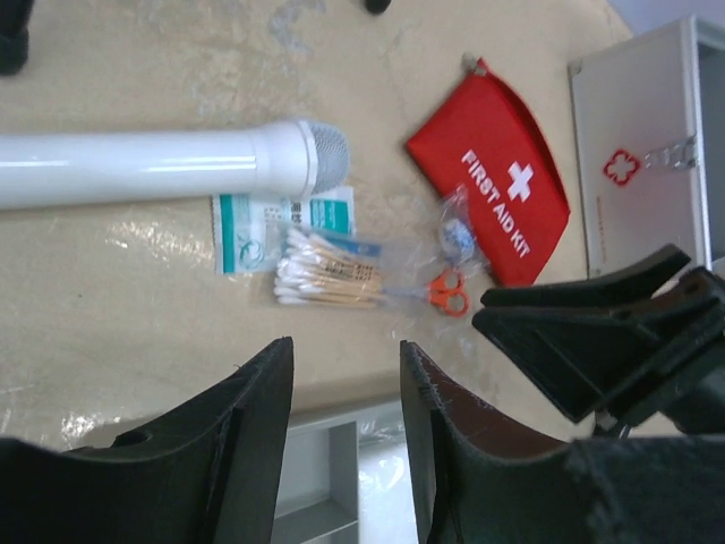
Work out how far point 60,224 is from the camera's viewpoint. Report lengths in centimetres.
Approximately 21.9 cm.
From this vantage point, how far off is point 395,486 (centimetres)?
Depth: 31.8 cm.
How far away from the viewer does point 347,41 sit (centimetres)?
Approximately 32.0 cm.
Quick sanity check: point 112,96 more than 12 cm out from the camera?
Yes
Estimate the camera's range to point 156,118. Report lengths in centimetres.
Roughly 24.5 cm from the viewpoint.
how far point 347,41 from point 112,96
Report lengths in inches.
The distance is about 6.6 in.
